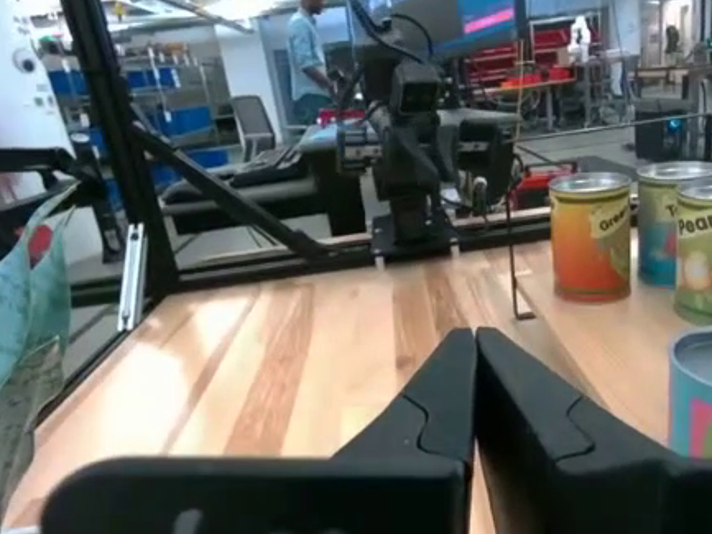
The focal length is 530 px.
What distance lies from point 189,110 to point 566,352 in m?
5.05

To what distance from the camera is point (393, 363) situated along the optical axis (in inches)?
19.90

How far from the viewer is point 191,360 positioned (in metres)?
0.59

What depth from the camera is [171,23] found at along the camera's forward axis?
15.616 feet

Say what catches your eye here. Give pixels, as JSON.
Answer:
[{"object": "person", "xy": [309, 28]}]

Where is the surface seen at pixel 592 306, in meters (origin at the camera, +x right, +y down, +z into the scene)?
(0.204, 0.034, 0.439)

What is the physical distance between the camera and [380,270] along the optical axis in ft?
2.51

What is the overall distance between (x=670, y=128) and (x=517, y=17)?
4.68 meters

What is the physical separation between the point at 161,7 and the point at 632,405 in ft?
17.31

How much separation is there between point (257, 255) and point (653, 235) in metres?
0.60

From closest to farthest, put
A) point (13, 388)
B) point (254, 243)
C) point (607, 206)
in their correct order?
point (13, 388), point (607, 206), point (254, 243)

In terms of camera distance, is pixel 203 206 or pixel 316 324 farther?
pixel 203 206

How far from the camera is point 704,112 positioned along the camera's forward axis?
4472mm

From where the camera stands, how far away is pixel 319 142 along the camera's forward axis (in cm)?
112.7

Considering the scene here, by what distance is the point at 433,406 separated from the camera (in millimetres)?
70

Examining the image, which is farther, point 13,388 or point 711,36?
point 711,36

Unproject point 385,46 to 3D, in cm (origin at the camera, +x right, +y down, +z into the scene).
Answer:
(3.5, -25.4, 61.0)

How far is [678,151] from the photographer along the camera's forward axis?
15.278ft
